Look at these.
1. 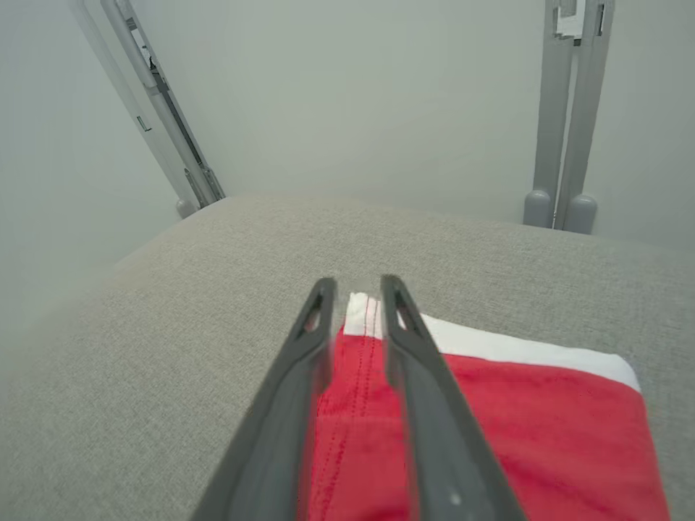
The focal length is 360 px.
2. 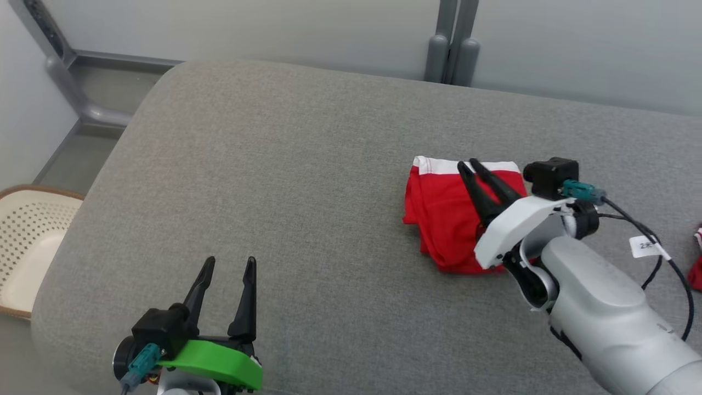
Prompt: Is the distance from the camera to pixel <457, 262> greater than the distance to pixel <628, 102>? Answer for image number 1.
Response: No.

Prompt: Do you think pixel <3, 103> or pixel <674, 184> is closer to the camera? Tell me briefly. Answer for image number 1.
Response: Going with pixel <674, 184>.

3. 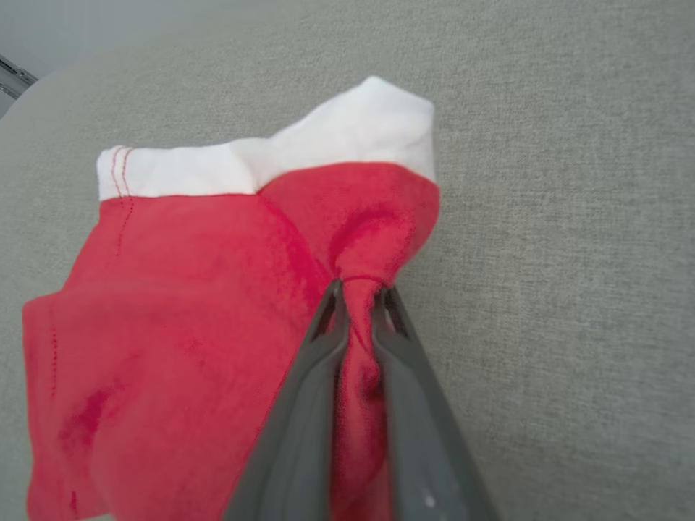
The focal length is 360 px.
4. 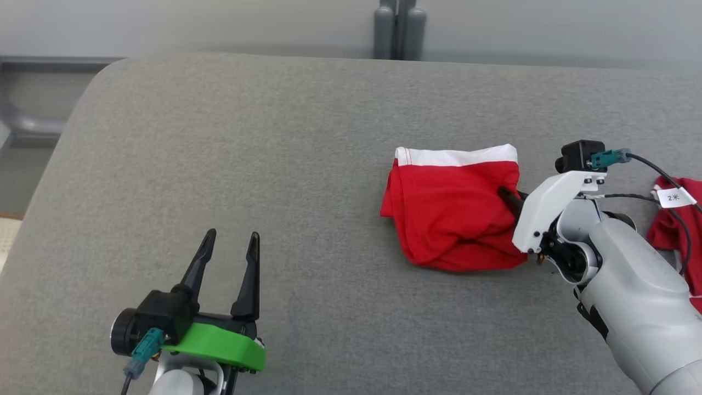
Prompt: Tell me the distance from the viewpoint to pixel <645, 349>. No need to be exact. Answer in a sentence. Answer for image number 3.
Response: Pixel <645, 349> sits about 11 centimetres away.

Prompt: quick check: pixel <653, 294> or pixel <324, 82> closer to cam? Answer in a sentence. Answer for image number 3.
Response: It's pixel <653, 294>.

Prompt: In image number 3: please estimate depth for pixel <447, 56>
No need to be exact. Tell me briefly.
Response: 19 centimetres or so.

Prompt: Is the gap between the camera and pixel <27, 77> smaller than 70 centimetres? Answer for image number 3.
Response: No.

